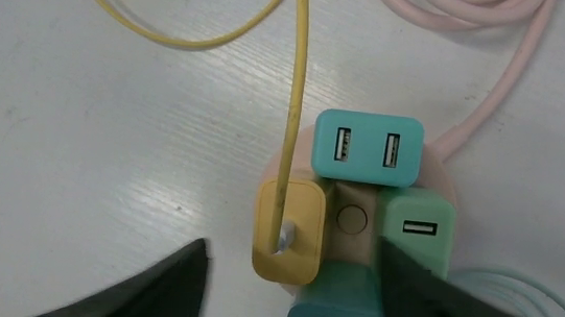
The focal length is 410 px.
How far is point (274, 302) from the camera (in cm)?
24.1
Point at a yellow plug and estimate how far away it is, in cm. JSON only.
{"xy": [293, 267], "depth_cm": 16.3}
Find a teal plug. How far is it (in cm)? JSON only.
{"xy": [340, 303], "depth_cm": 16.5}
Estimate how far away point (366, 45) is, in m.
0.22
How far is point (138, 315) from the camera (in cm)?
8.8
